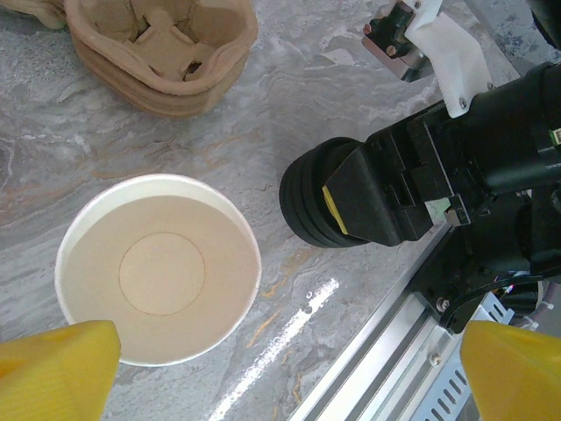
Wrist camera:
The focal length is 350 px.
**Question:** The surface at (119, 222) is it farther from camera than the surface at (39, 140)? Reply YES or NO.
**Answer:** NO.

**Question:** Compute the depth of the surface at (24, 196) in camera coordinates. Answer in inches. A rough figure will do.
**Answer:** It's 9 inches away.

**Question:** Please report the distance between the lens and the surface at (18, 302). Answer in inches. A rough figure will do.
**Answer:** Close to 9 inches.

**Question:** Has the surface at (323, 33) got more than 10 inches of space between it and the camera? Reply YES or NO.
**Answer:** YES.

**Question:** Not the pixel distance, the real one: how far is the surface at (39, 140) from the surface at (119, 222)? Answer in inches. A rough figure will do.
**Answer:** Straight line: 5 inches.

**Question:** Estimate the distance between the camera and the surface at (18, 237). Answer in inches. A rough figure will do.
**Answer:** Maybe 9 inches.

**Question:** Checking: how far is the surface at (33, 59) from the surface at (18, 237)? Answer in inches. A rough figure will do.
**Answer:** It's about 5 inches.

